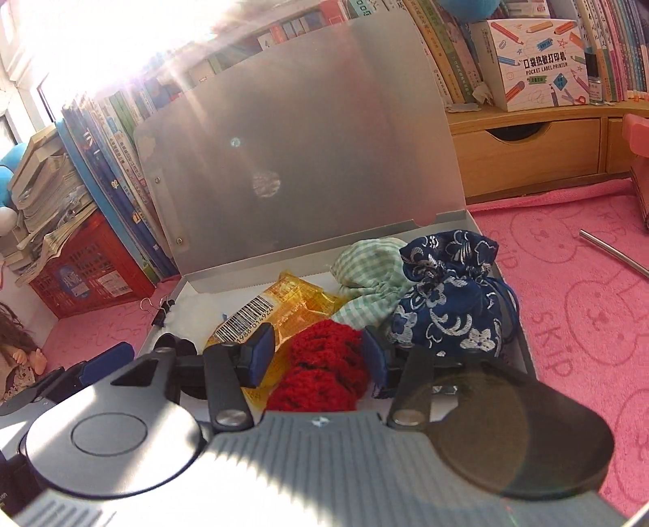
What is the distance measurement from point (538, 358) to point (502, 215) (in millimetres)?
159

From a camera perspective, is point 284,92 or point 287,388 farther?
point 284,92

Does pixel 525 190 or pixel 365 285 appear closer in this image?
pixel 365 285

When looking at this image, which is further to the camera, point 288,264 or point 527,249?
point 288,264

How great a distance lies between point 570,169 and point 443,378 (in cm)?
31.5

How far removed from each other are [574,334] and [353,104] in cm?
25.1

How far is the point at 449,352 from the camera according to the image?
0.140m

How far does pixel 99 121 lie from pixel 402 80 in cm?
33.1

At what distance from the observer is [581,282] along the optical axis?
0.169 metres

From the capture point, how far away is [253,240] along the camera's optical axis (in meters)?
0.311

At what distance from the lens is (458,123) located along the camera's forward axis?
9.65 inches

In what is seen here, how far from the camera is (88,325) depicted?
39.2cm

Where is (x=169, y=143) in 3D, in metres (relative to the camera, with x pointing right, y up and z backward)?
(-0.164, 0.125, -0.279)

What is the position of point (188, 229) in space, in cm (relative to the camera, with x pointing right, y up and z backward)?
(-14.8, 3.3, -31.1)

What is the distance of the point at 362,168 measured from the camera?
0.855 feet

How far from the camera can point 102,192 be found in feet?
0.998

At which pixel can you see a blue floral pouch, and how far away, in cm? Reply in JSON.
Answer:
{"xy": [450, 304], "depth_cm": 14.3}

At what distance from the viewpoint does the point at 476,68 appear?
9.89 inches

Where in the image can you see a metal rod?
[613,253]
